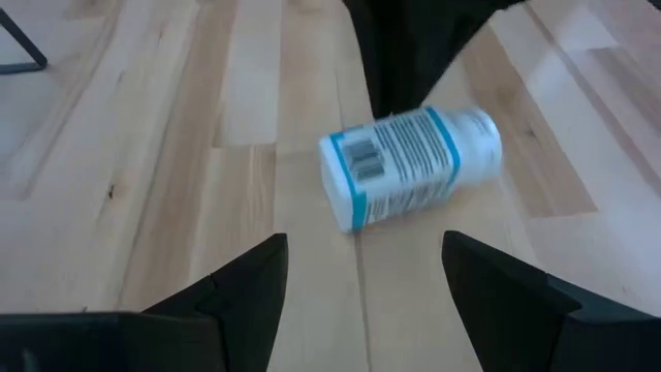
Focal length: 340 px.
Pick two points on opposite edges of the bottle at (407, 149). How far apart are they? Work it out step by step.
Actual size ~ 4.7 cm
Opposite edges: (396, 115), (427, 205)
Size in pixels = sqrt((427 - 396)**2 + (205 - 115)**2) = 95 px
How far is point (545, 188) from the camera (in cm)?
18.8
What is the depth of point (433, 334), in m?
0.15
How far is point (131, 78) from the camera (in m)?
0.27
